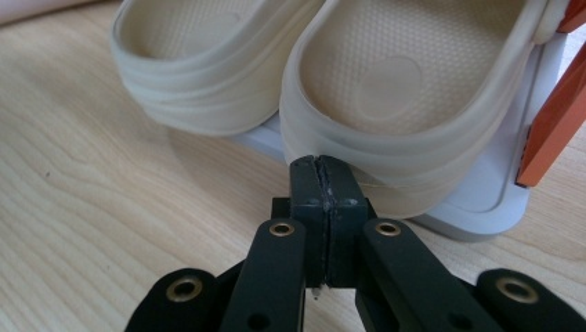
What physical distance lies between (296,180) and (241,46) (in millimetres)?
68

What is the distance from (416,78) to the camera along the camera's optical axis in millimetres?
129

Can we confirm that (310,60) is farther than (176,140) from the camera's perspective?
No

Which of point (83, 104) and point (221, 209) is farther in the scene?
point (83, 104)

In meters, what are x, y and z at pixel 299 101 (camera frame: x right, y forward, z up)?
(0.002, 0.103, 0.022)

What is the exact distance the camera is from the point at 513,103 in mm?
155

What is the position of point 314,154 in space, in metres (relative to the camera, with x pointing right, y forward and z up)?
(0.007, 0.095, 0.004)

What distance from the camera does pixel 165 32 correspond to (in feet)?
0.494

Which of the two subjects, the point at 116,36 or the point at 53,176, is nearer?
the point at 116,36

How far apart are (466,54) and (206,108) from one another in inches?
4.49

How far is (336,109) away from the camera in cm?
12.2

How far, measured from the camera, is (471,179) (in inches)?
5.38

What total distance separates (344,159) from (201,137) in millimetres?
119

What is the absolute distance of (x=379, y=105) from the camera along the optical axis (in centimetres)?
12.5

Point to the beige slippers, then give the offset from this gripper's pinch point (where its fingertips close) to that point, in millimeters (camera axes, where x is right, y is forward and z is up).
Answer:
(407, 89), offset (40, 15, 39)

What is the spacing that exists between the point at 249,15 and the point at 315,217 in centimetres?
9.2

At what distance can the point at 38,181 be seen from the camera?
0.179 m

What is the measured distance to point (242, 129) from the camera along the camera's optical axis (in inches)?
6.09
